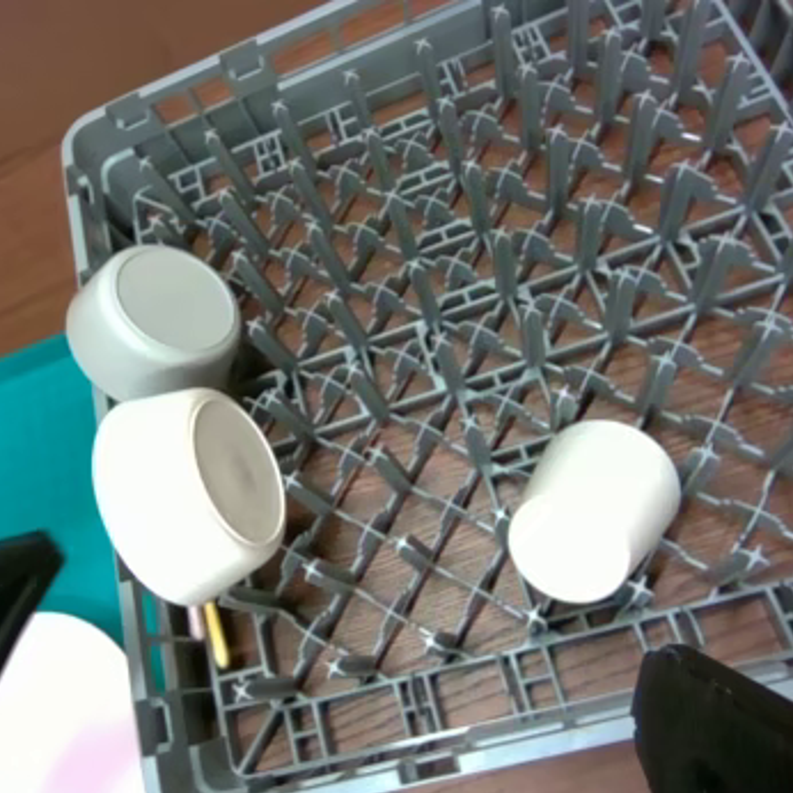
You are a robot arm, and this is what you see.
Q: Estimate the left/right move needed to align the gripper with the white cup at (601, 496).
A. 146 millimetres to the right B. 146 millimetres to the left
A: A
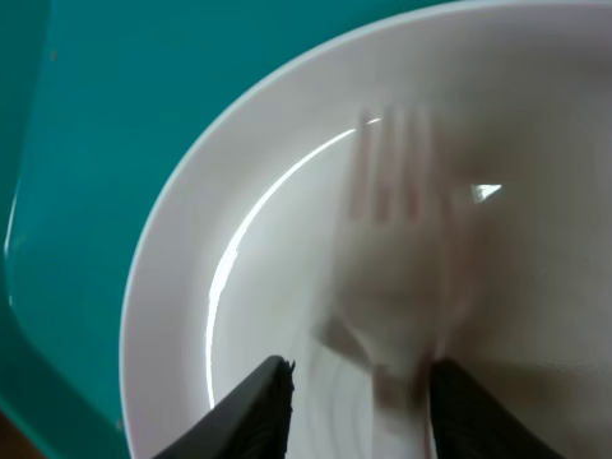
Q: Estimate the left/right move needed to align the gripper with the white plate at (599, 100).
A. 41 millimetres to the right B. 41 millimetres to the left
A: A
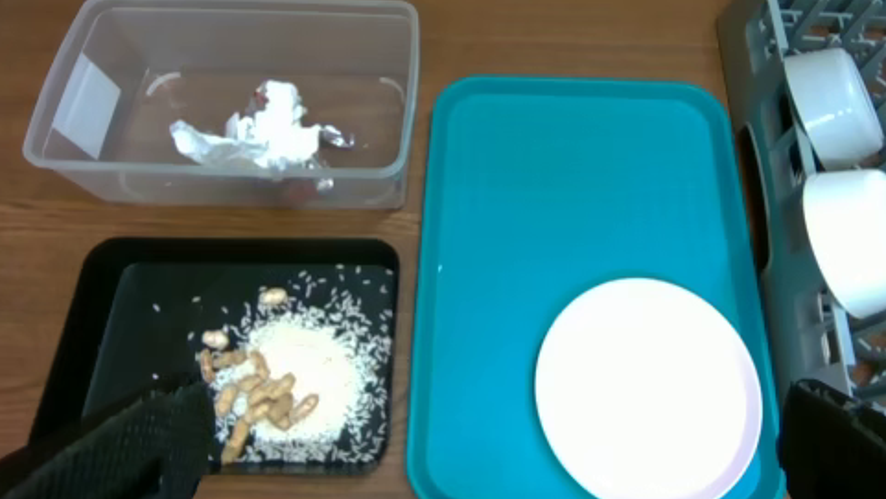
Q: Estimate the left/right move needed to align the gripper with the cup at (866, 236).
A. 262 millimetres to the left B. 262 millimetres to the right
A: B
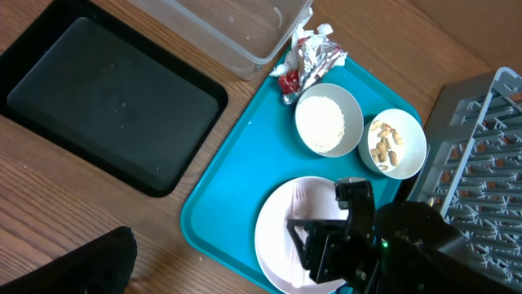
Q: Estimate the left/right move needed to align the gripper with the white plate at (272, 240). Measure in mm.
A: 17 millimetres to the right
